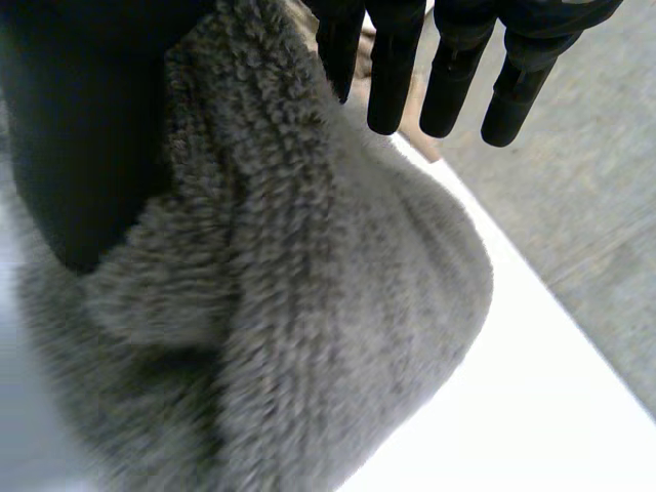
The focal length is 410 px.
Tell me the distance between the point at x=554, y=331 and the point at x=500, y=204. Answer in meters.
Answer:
Best guess: 0.298 m.
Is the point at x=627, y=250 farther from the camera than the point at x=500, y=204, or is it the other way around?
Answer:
The point at x=500, y=204 sits farther back.
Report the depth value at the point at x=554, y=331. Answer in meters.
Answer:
Somewhere near 0.445 m.
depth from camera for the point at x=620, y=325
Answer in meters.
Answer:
About 0.557 m.
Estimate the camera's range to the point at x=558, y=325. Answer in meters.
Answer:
Depth: 0.493 m.
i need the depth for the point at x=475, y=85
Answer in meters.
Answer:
Approximately 0.753 m.
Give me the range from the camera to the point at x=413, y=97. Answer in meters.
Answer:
That's 0.569 m.
